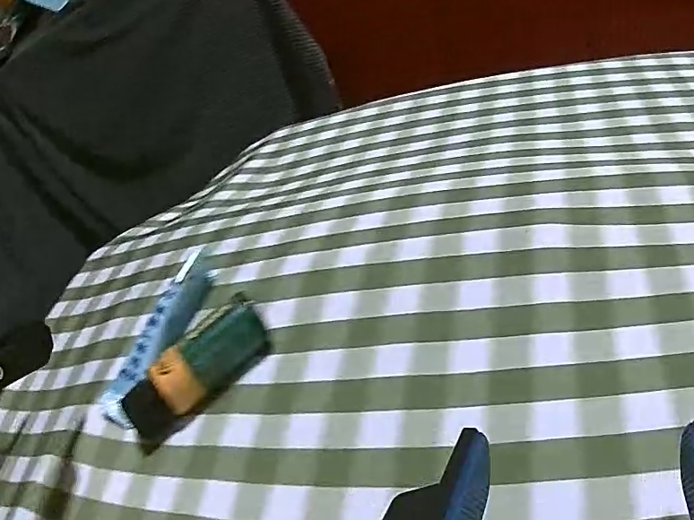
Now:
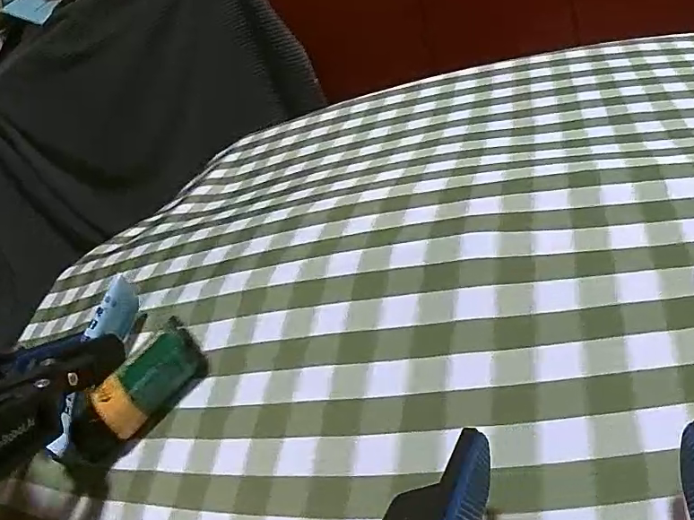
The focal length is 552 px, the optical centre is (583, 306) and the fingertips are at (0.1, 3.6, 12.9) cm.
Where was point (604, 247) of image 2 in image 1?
[597, 245]
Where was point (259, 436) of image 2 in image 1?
[268, 412]
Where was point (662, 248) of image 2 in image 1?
[651, 248]
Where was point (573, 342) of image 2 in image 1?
[566, 333]
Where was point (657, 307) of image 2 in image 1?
[646, 303]
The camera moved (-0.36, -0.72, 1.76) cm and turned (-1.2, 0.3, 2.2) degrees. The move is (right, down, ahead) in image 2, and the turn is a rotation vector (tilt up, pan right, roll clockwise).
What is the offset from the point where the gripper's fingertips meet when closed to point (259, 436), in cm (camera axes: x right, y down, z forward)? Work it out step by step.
Match in image 1: (268, 412)
Lens distortion: too large to triangulate
Depth by eye ≈ 15.9 cm
Right of the camera ≈ -10.9 cm
Down from the camera ≈ 4.4 cm
From the fingertips = (right, down, depth) − fingertips = (-10.9, 4.4, 15.9) − (0.1, 3.6, 12.9) = (-11.0, 0.8, 3.0) cm
Is that point where the fingertips would close? no
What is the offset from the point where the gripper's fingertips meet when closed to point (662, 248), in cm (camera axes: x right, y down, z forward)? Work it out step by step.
Match in image 1: (651, 248)
Lens distortion: small
With the camera's turn undone = (651, 248) rotated by (1.2, -0.3, -2.2) degrees = (646, 234)
Disparity in x = 646 − 662 = -16 px
Pixels from centre = 646 − 583 = 63 px
Depth = (focal length × move right − pixels from centre × move ahead) ÷ disparity = (552 × (-0.36) − 63 × 1.76) ÷ (-16) = (-198.72 − 110.88) ÷ (-16) = -309.6 ÷ (-16) = 19.4 cm
Right of the camera = (x − centre x) × depth ÷ focal length = (662 − 583) × 19.4 ÷ 552 = 2.8 cm
Down from the camera = (y − centre y) × depth ÷ focal length = (248 − 306) × 19.4 ÷ 552 = -2.0 cm
From the fingertips = (right, down, depth) − fingertips = (2.8, -2.0, 19.4) − (0.1, 3.6, 12.9) = (2.7, -5.6, 6.5) cm
Is that point where the fingertips would close? no
